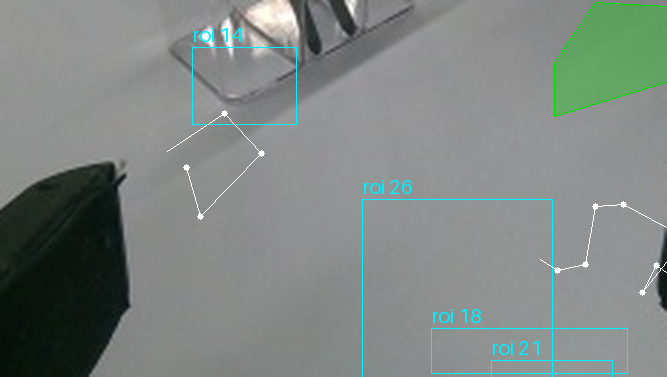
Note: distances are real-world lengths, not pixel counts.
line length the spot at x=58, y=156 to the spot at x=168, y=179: 2.0 in
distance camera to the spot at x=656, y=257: 9.5 in
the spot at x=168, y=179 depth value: 10.2 in
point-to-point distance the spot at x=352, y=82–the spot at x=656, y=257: 6.0 in
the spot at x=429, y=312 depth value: 8.8 in
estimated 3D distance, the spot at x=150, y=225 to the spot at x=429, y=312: 4.4 in
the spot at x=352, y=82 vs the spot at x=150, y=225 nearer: The spot at x=150, y=225
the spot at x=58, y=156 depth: 10.5 in
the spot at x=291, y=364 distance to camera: 8.3 in
